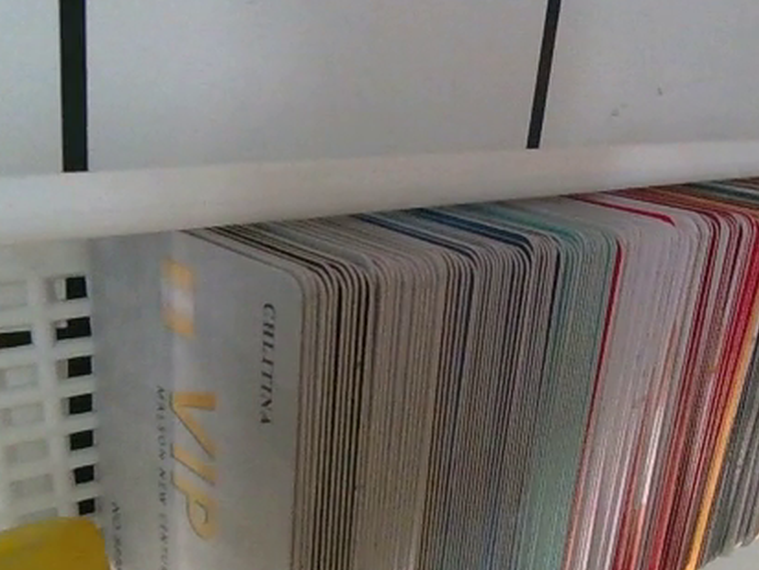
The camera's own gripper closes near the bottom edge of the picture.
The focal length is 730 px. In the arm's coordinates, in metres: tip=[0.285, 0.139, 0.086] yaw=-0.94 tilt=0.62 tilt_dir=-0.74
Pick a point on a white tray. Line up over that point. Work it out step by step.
White tray: at (407, 179)
Where the gripper would land: (391, 486)
Error right in the picture ≈ 0.014 m
Error up in the picture ≈ 0.040 m
Picture right, in the arm's axes = (cos(yaw), sin(yaw)) = (cos(-0.94), sin(-0.94)) = (0.590, -0.808)
Picture up, in the arm's axes = (-sin(yaw), cos(yaw)) = (0.808, 0.590)
Move = error right × picture right + error up × picture up = 0.014 × (0.590, -0.808) + 0.040 × (0.808, 0.590) = (0.041, 0.012) m
Target = tip + move = (0.285, 0.139) + (0.041, 0.012) = (0.326, 0.151) m
Distance to move = √(0.041² + 0.012²) = 0.043 m
Lined up already (within 0.02 m)? 0.043 ≥ 0.02, so no
